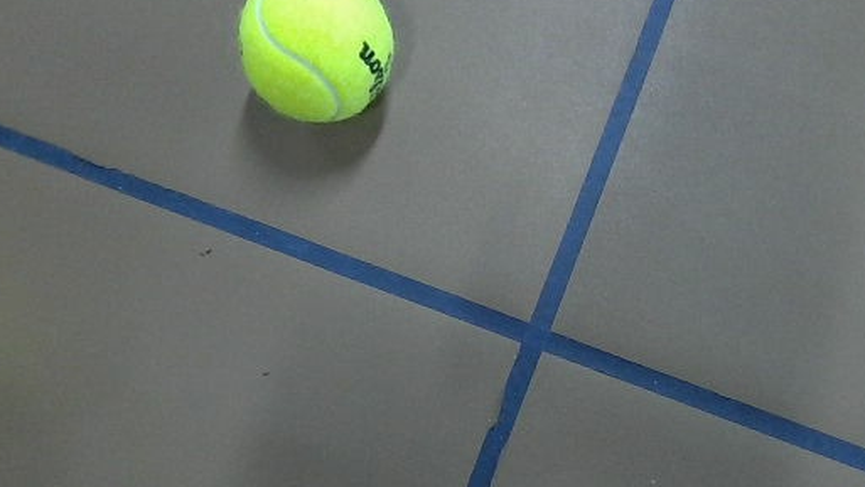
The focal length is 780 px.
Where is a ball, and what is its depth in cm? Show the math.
Position in the image: (316, 29)
Edge pixels: (240, 42), (393, 42)
Apparent size = 393 − 240 = 153 px
Real size ≈ 6.4 cm
Distance from the camera = focal length × real size / apparent size = 780 × 6.4 / 153 = 32.6 cm
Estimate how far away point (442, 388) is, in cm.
35.5
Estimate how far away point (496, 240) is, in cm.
36.7
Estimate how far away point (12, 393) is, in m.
0.352
